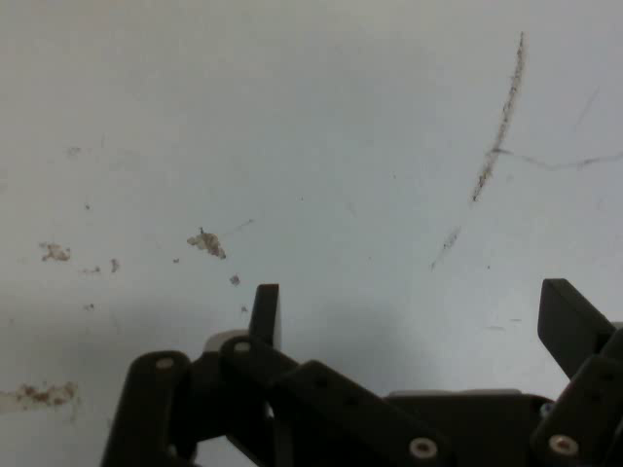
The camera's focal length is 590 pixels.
Query: Can you tell how far the spot at x=344, y=281 is from the camera?
Result: In this image, the depth of the spot at x=344, y=281 is roughly 28.0 centimetres.
Query: Guess how far the spot at x=104, y=84 is from the lens.
Result: Along the camera's viewing axis, the spot at x=104, y=84 is 29.6 centimetres out.
Query: Camera distance of the spot at x=33, y=287?
Result: The spot at x=33, y=287 has a depth from the camera of 27.4 centimetres.
Query: I need to know which is nearer the camera, the spot at x=417, y=432 or the spot at x=398, y=154.
Result: Looking at the spot at x=417, y=432 and the spot at x=398, y=154, what sits nearer the lens is the spot at x=417, y=432.
Query: What's the spatial distance between the spot at x=104, y=84 and the spot at x=344, y=281?
Result: The spot at x=344, y=281 lies at a distance from the spot at x=104, y=84 of about 15.5 centimetres.
